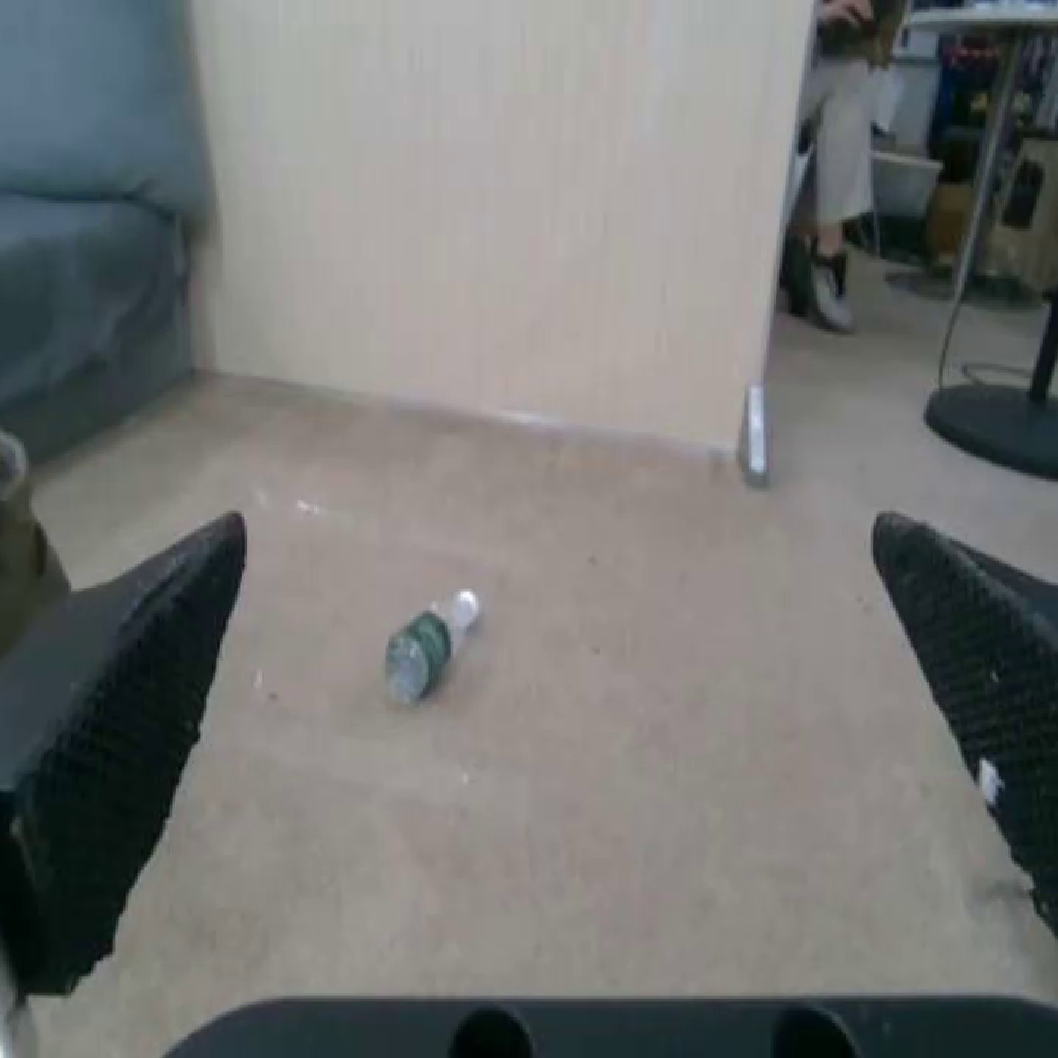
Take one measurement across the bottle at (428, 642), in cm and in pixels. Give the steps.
True size ≈ 6.4 cm
Opposite edges: (404, 626), (450, 657)
Apparent size = √((450 - 404)² + (657 - 626)²) = 55 px
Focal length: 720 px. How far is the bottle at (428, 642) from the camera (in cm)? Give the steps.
Depth = focal length × true size / apparent size = 720 × 6.4 / 55 = 83.8 cm
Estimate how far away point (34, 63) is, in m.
1.34
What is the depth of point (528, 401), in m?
1.55
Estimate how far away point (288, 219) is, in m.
1.52
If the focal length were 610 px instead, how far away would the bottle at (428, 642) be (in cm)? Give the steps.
Depth = focal length × true size / apparent size = 610 × 6.4 / 55 = 71.0 cm
